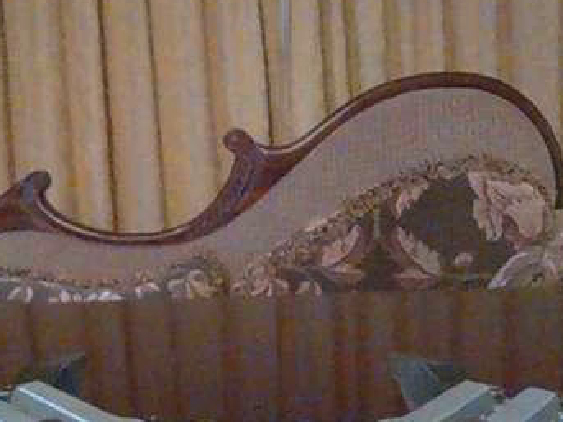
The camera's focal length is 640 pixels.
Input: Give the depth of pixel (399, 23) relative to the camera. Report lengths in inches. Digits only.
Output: 86.0
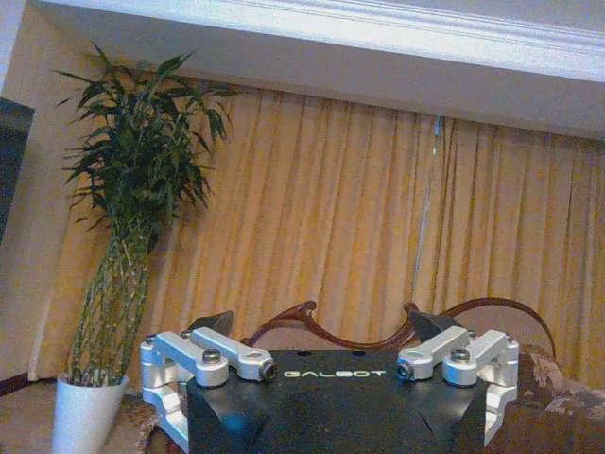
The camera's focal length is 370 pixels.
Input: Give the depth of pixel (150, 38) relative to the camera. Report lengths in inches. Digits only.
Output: 87.7
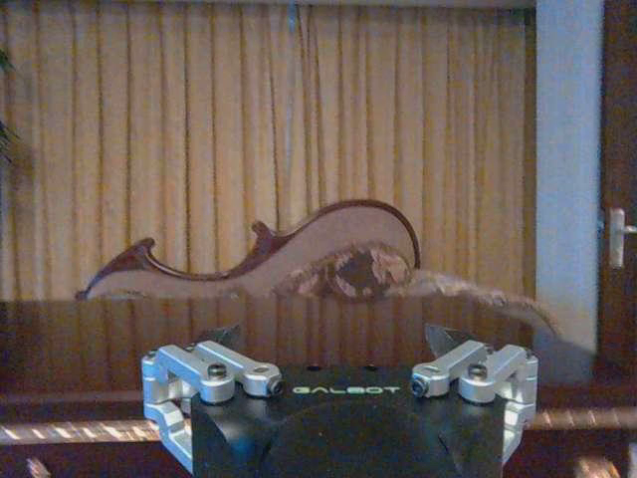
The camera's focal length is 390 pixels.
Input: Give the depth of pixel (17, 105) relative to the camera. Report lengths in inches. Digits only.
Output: 92.7
